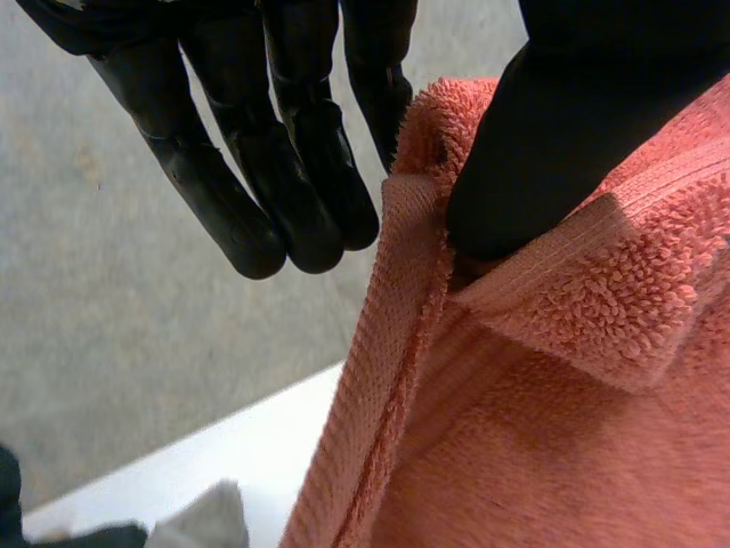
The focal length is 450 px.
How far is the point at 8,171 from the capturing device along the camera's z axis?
21.35 inches

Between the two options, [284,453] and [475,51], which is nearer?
[284,453]

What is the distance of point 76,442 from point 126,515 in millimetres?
138

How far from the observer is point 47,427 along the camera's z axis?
60.2 centimetres

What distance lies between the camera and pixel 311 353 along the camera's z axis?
72.7 cm

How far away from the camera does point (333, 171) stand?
0.433ft

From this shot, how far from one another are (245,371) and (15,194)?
379 millimetres

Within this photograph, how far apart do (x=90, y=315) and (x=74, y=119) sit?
10.00 inches

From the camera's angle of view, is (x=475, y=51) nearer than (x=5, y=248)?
No

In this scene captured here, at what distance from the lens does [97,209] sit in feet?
1.915

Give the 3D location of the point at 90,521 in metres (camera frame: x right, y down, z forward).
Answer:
(-0.347, 0.307, 0.559)

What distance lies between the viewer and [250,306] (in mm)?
678

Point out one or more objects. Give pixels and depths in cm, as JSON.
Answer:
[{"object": "grey cloth", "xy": [205, 521], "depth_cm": 36.1}]

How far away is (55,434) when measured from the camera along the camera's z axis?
1.991ft

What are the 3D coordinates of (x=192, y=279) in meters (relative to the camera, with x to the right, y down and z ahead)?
(-0.249, 0.002, 0.641)

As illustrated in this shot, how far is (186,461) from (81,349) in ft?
0.684

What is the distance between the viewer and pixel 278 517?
440 millimetres
